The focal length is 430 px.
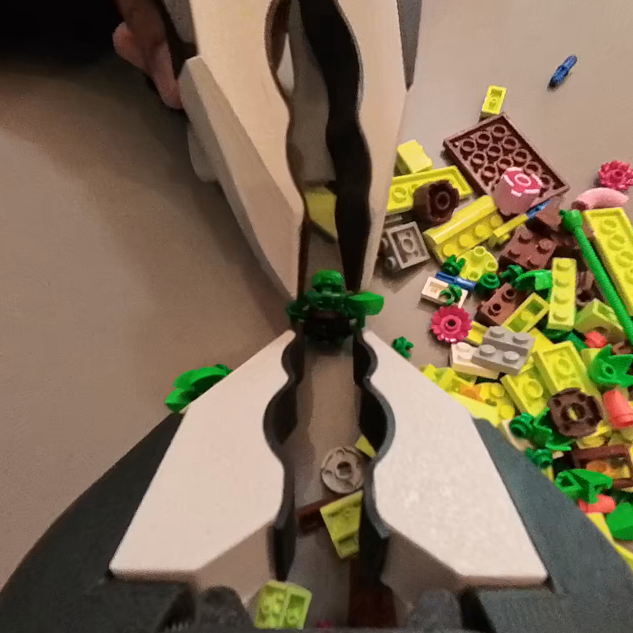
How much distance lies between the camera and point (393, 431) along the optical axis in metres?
0.087

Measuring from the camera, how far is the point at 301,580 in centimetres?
13.0

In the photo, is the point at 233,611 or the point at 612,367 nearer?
the point at 233,611

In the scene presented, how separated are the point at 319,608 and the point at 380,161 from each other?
14.2 cm

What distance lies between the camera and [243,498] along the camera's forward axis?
0.236 feet

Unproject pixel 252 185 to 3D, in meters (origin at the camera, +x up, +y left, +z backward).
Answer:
(0.034, 0.017, -0.120)

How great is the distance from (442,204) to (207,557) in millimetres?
156

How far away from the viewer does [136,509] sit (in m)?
0.070

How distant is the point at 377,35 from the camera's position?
0.458ft

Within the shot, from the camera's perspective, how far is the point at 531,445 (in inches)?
5.14

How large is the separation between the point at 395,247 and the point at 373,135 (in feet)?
0.149

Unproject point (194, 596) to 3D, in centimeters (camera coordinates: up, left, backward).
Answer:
(-4.1, 1.8, -5.9)

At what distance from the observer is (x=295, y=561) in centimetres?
13.3

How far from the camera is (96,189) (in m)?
0.207

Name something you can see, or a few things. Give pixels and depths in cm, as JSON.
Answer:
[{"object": "brown studded plate", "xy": [502, 155], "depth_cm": 19.7}]

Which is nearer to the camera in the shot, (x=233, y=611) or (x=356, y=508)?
(x=233, y=611)

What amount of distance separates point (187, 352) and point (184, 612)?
119mm
